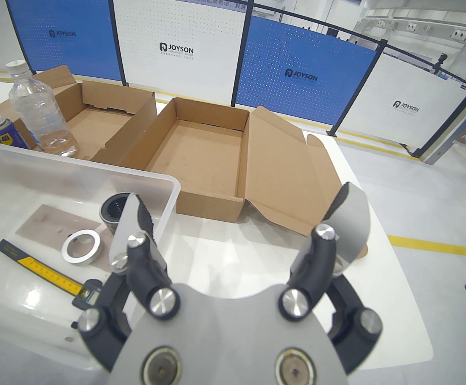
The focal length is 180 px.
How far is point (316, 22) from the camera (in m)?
1.72
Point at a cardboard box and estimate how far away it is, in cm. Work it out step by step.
Pixel: (227, 156)
Edges: (109, 141), (339, 180)
Span in pixels = sqrt((339 - 109)^2 + (180 - 141)^2) = 233 px
Physical span ≈ 52.9 cm
Depth = focal length * physical span / span in pixels = 180 * 52.9 / 233 = 40.9 cm
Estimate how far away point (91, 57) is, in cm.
207.9
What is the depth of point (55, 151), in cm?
32.3
